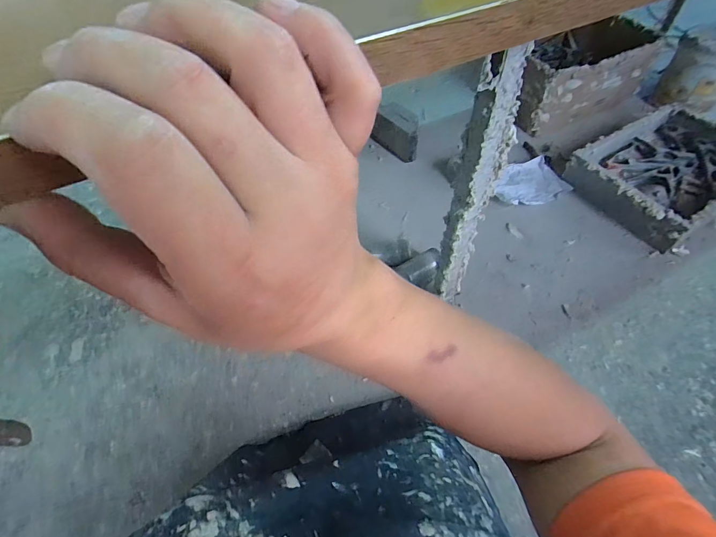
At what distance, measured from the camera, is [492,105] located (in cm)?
57.2

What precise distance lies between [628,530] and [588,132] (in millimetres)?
1812

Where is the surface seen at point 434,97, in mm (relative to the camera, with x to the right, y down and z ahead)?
(335, -745, 1649)

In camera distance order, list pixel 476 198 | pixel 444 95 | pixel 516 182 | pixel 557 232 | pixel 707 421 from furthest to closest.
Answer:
pixel 444 95
pixel 516 182
pixel 557 232
pixel 707 421
pixel 476 198

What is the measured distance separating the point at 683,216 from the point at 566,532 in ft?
4.215

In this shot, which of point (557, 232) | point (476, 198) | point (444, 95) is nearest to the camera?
point (476, 198)

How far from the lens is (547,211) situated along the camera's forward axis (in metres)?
1.315

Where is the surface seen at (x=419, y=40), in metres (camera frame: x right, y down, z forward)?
(0.024, -0.088, 0.147)

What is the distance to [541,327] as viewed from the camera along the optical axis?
41.49 inches

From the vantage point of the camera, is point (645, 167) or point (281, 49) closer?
point (281, 49)

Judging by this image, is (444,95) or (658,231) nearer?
(658,231)

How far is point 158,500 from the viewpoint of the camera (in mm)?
823

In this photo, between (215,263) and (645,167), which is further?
(645,167)

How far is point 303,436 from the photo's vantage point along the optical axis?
849 millimetres

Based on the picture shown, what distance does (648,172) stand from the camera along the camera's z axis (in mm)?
1388

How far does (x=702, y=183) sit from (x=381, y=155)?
107.6 cm

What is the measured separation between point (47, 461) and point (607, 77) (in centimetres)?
215.3

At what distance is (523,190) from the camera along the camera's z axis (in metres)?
1.360

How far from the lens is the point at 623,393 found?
0.940 meters

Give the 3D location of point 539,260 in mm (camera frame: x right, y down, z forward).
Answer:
(568, -26, 1184)

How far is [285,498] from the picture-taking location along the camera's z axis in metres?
0.627

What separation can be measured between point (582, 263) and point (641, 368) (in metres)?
0.337

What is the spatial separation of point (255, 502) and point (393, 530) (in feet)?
0.748
